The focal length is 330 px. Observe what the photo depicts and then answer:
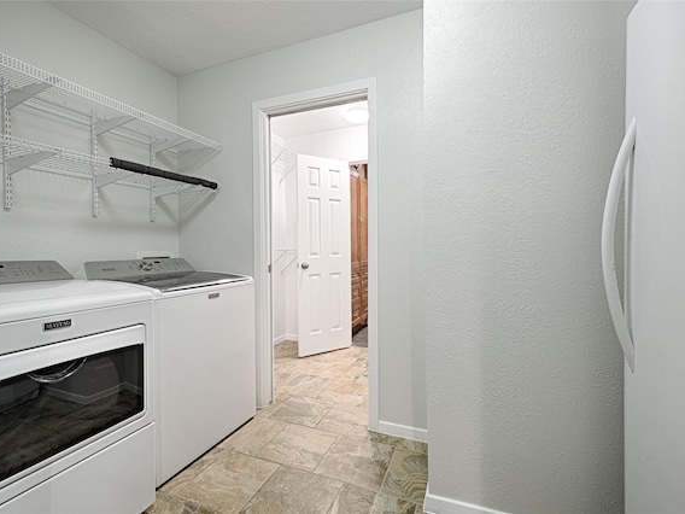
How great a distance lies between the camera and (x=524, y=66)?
1.20 metres

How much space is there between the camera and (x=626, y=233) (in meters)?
0.88

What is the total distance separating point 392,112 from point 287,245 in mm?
2309

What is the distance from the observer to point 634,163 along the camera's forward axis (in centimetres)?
85

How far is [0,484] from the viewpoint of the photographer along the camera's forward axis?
3.41 ft

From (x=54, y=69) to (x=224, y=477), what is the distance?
2.37m

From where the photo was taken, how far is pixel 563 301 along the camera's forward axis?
118 cm

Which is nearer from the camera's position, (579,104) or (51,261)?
(579,104)

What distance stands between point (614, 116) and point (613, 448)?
1.12 meters

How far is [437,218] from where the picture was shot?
4.43ft

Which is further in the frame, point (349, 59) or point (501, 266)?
point (349, 59)

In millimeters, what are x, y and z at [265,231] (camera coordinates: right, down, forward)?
(-547, -186, 2411)

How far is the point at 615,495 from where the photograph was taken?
1.12 metres

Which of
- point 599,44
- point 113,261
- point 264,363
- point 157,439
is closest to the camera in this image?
point 599,44

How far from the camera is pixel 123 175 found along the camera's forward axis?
210 centimetres

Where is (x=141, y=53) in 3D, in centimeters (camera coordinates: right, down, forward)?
(-137, -139, 232)

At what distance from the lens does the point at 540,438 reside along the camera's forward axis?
3.96ft

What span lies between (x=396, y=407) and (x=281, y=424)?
0.75 m

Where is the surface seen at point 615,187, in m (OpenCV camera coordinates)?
(0.74, -0.19, 0.89)

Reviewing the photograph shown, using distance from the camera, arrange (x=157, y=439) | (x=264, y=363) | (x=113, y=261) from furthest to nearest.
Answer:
(x=264, y=363) → (x=113, y=261) → (x=157, y=439)

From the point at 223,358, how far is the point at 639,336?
6.17ft

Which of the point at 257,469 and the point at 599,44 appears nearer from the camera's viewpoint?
the point at 599,44

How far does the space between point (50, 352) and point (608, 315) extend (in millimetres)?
1889
